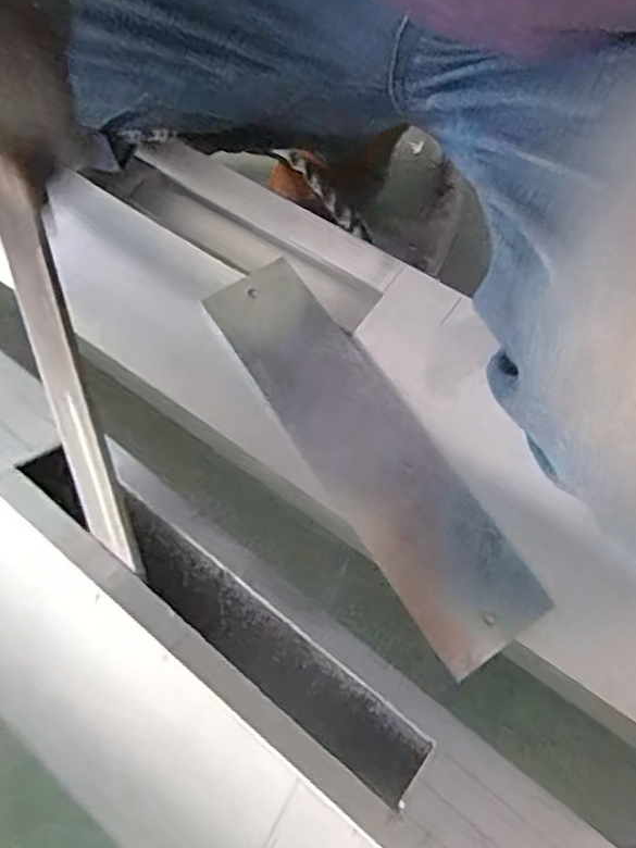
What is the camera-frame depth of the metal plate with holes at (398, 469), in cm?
36.4
